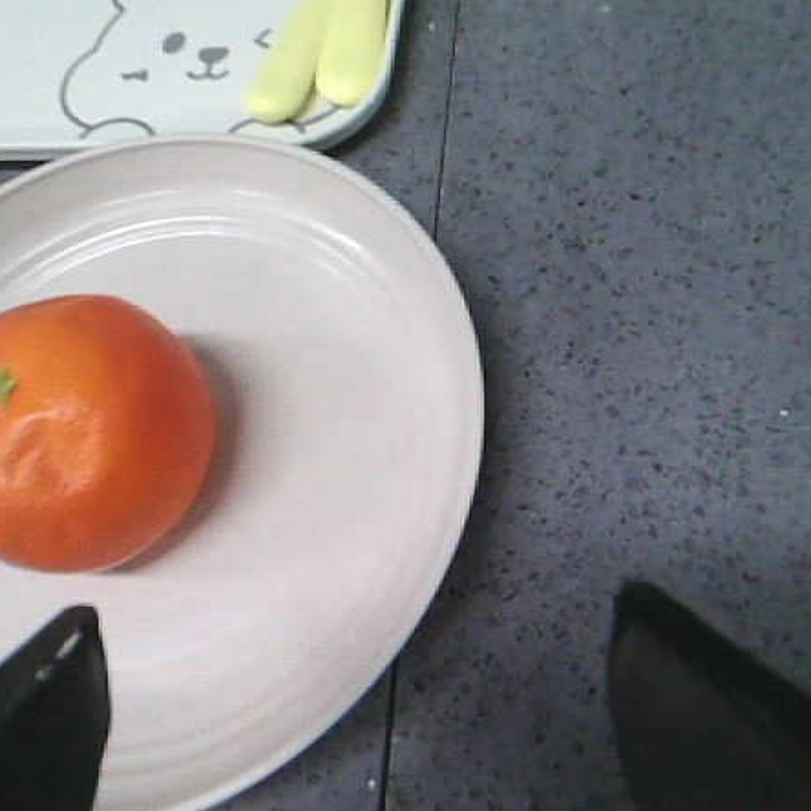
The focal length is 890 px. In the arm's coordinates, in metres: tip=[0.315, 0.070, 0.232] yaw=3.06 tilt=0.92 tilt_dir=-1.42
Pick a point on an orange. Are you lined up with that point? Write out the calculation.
Orange: at (70, 417)
Where the gripper would land if it went straight down: (503, 774)
Gap right in the image ≈ -0.080 m
Gap up in the image ≈ 0.073 m
Image right, in the arm's axes = (cos(yaw), sin(yaw)) = (cos(3.06), sin(3.06)) = (-0.997, 0.082)
Image up, in the arm's axes = (-sin(yaw), cos(yaw)) = (-0.082, -0.997)
Move = gap right · image right + gap up · image up = -0.080 · (-0.997, 0.082) + 0.073 · (-0.082, -0.997) = (0.074, -0.079) m
Target = tip + move = (0.315, 0.070) + (0.074, -0.079) = (0.389, -0.009) m
Distance to move = √(0.074² + (-0.079)²) = 0.108 m
Lined up (within 0.02 m)? 0.108 ≥ 0.02, so no
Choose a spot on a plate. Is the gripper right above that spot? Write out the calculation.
Plate: at (316, 304)
Where the gripper would land if it went straight down: (503, 774)
Gap right in the image ≈ -0.040 m
Gap up in the image ≈ 0.133 m
Image right, in the arm's axes = (cos(yaw), sin(yaw)) = (cos(3.06), sin(3.06)) = (-0.997, 0.082)
Image up, in the arm's axes = (-sin(yaw), cos(yaw)) = (-0.082, -0.997)
Move = gap right · image right + gap up · image up = -0.040 · (-0.997, 0.082) + 0.133 · (-0.082, -0.997) = (0.029, -0.136) m
Target = tip + move = (0.315, 0.070) + (0.029, -0.136) = (0.344, -0.066) m
Distance to move = √(0.029² + (-0.136)²) = 0.139 m
Lined up (within 0.02 m)? 0.139 ≥ 0.02, so no
